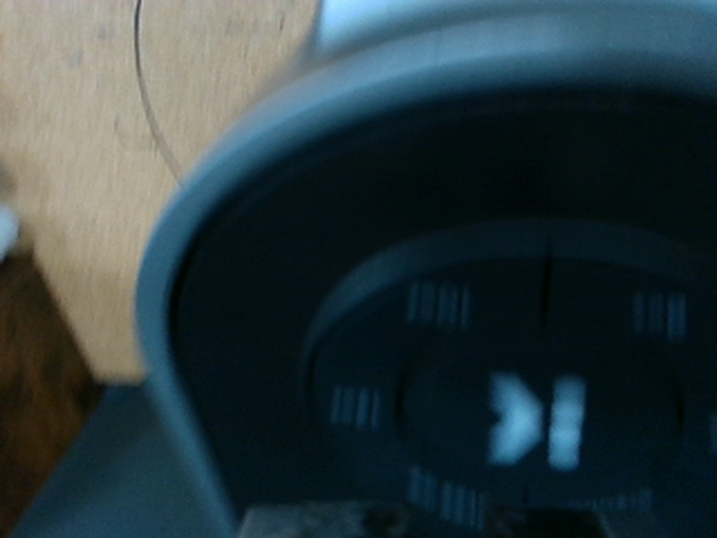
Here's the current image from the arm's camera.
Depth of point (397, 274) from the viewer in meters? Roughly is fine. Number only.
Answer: 0.09
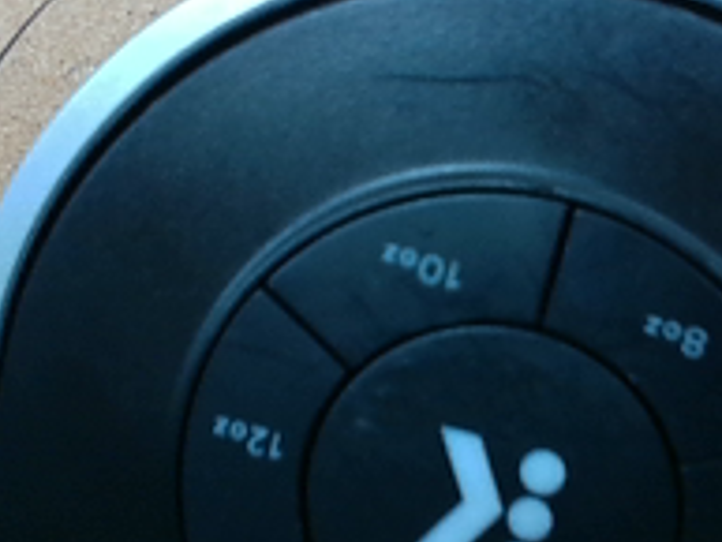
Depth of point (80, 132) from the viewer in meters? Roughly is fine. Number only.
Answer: 0.12
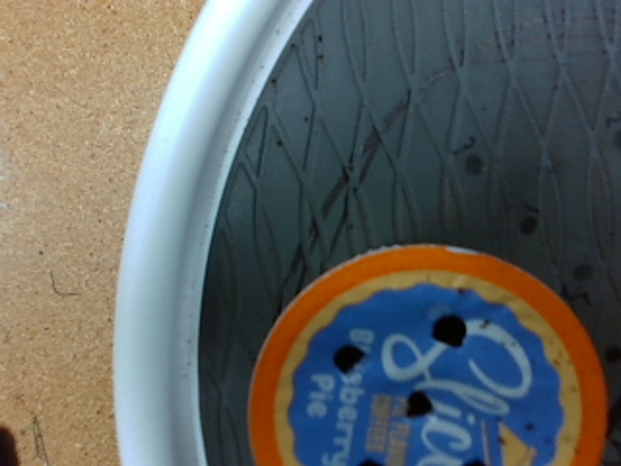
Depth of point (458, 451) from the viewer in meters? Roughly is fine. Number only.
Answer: 0.09
